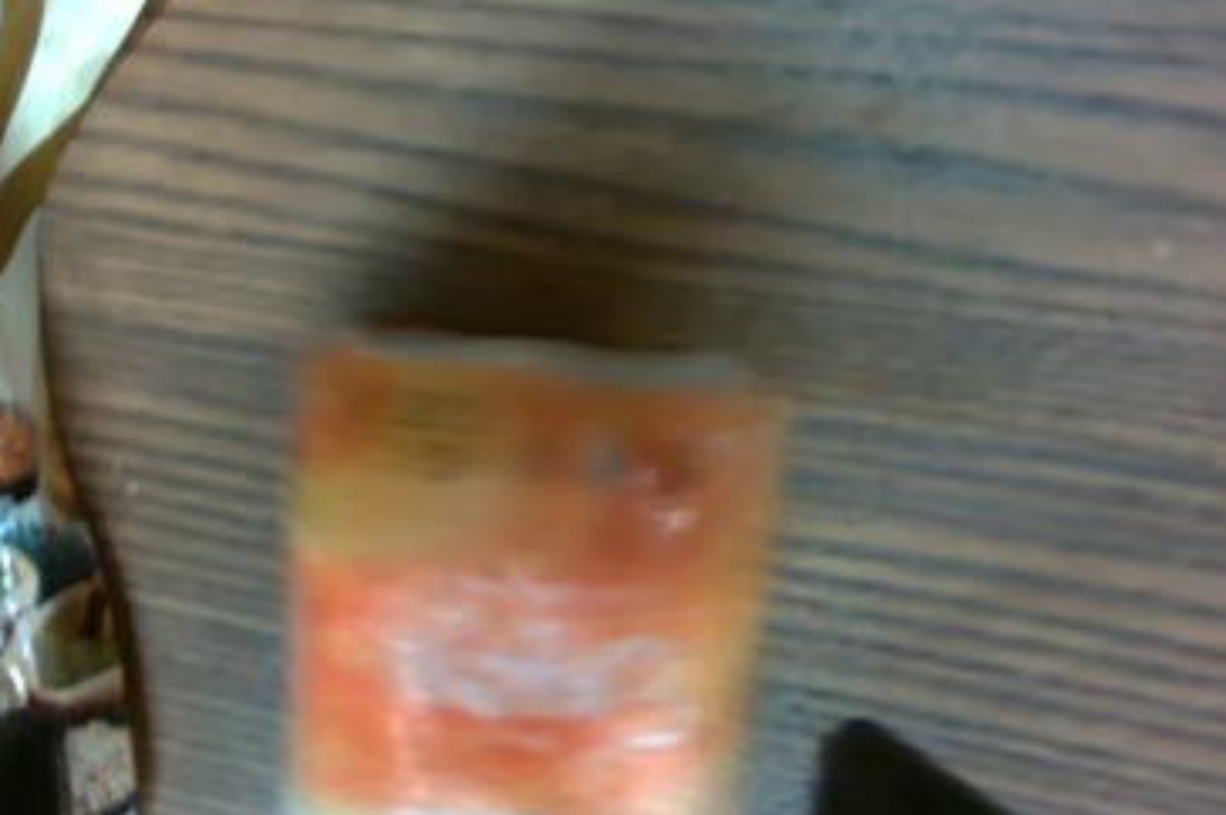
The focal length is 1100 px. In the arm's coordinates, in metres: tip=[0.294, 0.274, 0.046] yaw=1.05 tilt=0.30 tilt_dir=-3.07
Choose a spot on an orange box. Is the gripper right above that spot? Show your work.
Orange box: pixel (533, 530)
Going straight down, the gripper lands at: (497, 628)
Offset right in the picture ≈ 0.003 m
Offset up in the picture ≈ 0.012 m
Picture right, in the arm's axes = (cos(yaw), sin(yaw)) = (cos(1.05), sin(1.05)) = (0.498, 0.867)
Picture up, in the arm's axes = (-sin(yaw), cos(yaw)) = (-0.867, 0.498)
Move = offset right · picture right + offset up · picture up = 0.003 · (0.498, 0.867) + 0.012 · (-0.867, 0.498) = (-0.009, 0.009) m
Goal = tip + move = (0.294, 0.274) + (-0.009, 0.009) = (0.285, 0.283) m
Distance to move = √((-0.009)² + 0.009²) = 0.013 m
Lined up (within 0.02 m)? 0.013 < 0.02, so yes
